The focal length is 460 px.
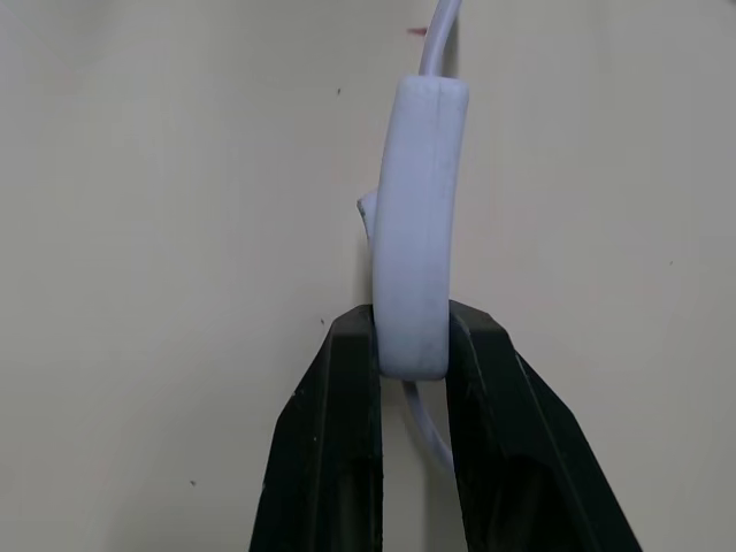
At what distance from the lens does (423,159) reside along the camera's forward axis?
8.0 cm

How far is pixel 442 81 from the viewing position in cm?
8.2

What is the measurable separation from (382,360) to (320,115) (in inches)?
3.04

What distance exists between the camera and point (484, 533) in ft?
0.219

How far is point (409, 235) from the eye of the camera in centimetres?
7.9

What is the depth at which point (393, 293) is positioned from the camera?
0.080m

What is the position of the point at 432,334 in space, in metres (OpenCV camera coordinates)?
(0.012, 0.010, 0.079)

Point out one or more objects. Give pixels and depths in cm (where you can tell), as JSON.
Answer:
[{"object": "beige tabletop", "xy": [148, 230]}, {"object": "switch", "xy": [416, 230], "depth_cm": 7.9}]

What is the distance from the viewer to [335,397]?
0.066 metres

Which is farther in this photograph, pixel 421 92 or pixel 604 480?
pixel 421 92

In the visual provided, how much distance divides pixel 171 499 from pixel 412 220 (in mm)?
78

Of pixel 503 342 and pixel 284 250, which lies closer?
pixel 503 342

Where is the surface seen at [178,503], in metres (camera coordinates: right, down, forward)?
(-0.038, 0.048, 0.094)

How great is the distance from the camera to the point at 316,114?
0.127m

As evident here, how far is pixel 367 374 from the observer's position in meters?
0.067

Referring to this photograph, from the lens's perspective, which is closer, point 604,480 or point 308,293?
point 604,480

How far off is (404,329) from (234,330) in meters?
0.047

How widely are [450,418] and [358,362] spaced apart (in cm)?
2.3
